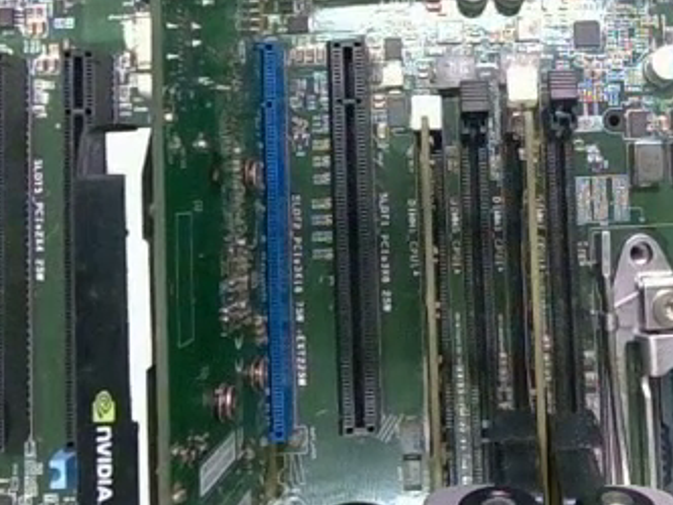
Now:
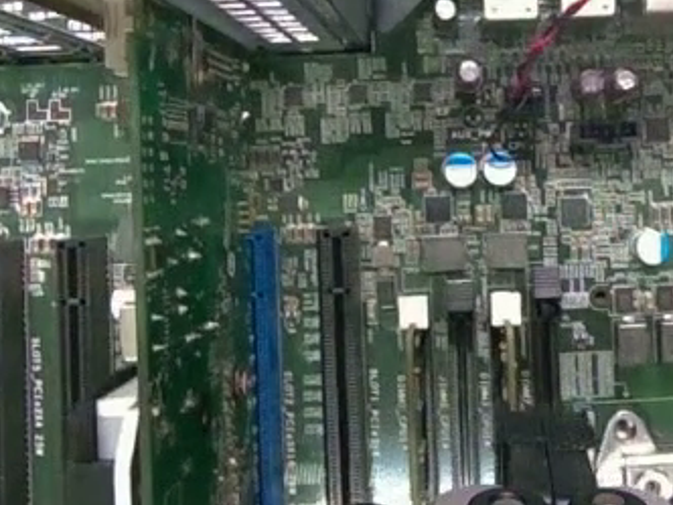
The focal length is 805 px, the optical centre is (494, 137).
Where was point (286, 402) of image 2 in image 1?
[294, 226]
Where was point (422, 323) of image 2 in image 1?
[436, 122]
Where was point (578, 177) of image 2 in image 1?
[591, 0]
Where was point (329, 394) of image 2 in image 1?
[339, 207]
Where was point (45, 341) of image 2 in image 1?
[48, 163]
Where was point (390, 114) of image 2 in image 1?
out of view
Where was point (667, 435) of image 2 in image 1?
out of view
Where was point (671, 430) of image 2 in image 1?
out of view
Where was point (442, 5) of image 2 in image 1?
out of view
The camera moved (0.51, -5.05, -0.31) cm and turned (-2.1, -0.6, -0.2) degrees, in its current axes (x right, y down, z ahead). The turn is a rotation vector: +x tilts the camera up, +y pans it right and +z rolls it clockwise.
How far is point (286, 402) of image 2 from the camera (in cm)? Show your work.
In image 1: (294, 226)
Lens distortion: small
With the camera's turn undone = (294, 226) rotated by (2.1, 0.6, 0.2) degrees = (303, 195)
Disparity in y = 195 - 402 = -207 px
Pixels from centre = 195 - 137 = 58 px
Depth = (focal length * move down - pixels from centre * move ahead) / disparity = (805 * (-5.05) - 58 * (-0.31)) / (-207) = (-4065.25 - (-17.98)) / (-207) = -4047.27 / (-207) = 19.6 cm
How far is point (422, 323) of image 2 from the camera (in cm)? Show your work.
In image 1: (436, 122)
Lens distortion: small
With the camera's turn undone = (436, 122) rotated by (2.1, 0.6, 0.2) degrees = (444, 92)
Disparity in y = 92 - 323 = -231 px
Pixels from centre = 92 - 137 = -45 px
Depth = (focal length * move down - pixels from centre * move ahead) / disparity = (805 * (-5.05) - (-45) * (-0.31)) / (-231) = (-4065.25 - 13.95) / (-231) = -4079.2 / (-231) = 17.7 cm
